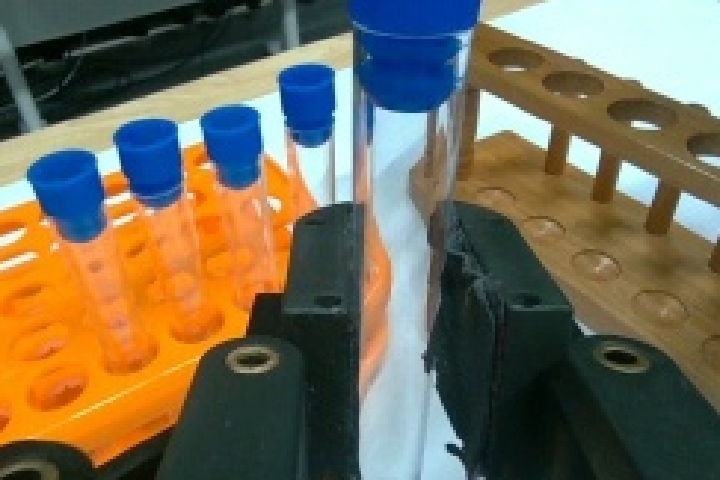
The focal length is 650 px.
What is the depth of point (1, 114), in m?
1.842
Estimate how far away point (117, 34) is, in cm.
211.4
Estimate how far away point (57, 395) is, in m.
0.192
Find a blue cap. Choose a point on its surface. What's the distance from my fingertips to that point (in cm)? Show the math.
Where the fingertips would meet: pixel (392, 281), depth ≈ 11.4 cm
Blue cap: pixel (63, 179), depth ≈ 15.2 cm
Forward = object depth - fingertip depth = 15.2 - 11.4 = 3.8 cm
Right of the fingertips ≈ -7.4 cm
Down from the fingertips ≈ -2.1 cm
Straight-line distance = √(forward² + right² + down²) = √(3.8² + (-7.4)² + (-2.1)²) = 8.6 cm
